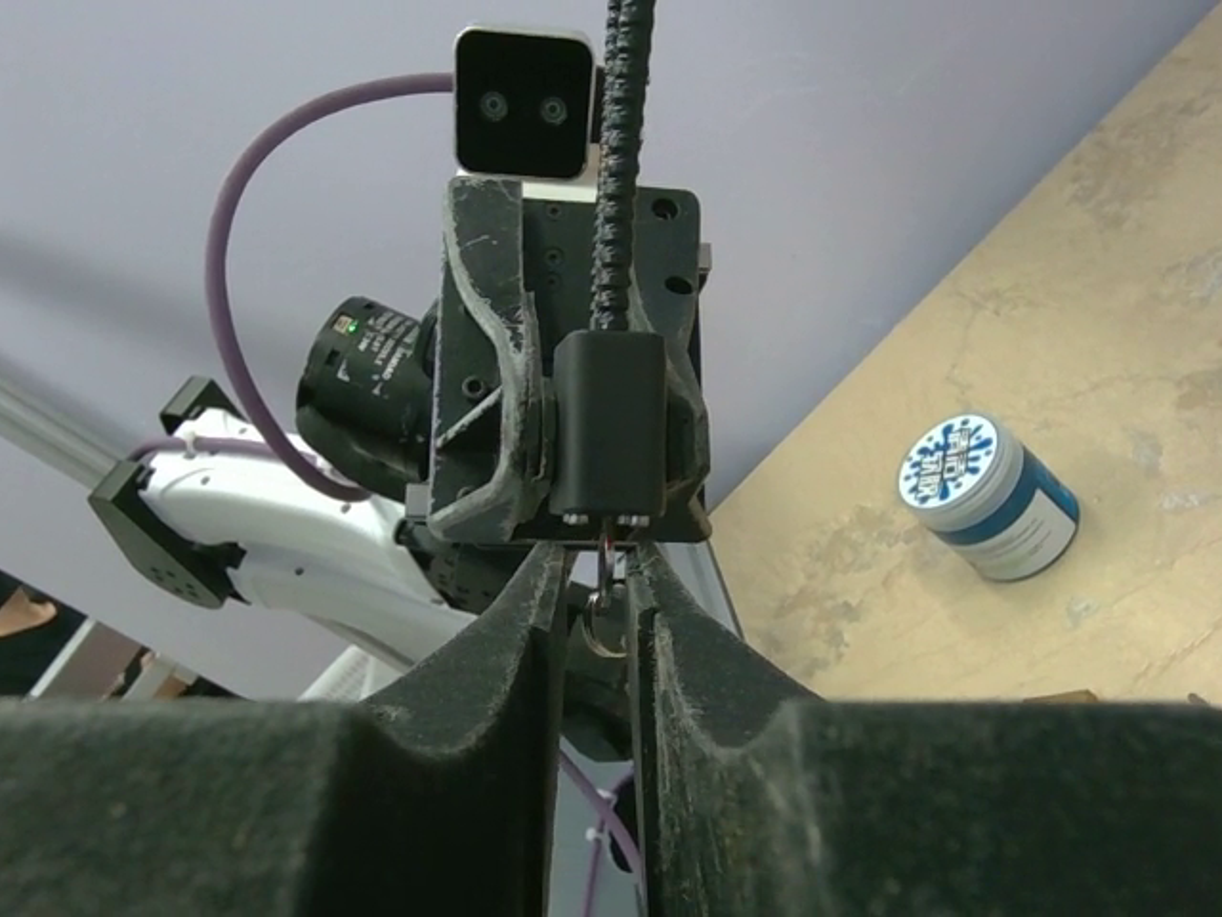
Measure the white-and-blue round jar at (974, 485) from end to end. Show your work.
True size ≈ 9.2 cm
Edge pixels: (924, 435), (1052, 563)
Size in the image = √((1052 − 924)² + (563 − 435)²) = 181 px
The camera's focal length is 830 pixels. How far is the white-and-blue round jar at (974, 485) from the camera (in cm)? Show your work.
Depth = focal length × true size / size in the image = 830 × 9.2 / 181 = 42.2 cm
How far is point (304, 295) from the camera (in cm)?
67.9
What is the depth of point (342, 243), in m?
0.660
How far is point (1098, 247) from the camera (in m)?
0.542
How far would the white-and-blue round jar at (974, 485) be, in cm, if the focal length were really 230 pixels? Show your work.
Depth = focal length × true size / size in the image = 230 × 9.2 / 181 = 11.7 cm
